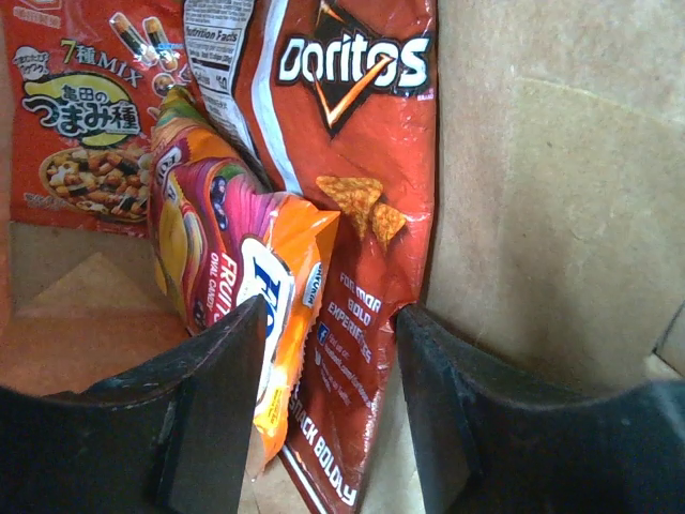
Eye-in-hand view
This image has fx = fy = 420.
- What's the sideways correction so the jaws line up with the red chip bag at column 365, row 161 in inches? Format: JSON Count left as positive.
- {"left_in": -0.4}
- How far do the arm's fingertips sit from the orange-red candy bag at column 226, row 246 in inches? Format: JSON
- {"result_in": 2.4}
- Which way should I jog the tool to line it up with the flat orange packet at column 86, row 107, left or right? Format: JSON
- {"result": "left"}
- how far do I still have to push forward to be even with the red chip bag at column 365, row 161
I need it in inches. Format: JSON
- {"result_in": 0.9}
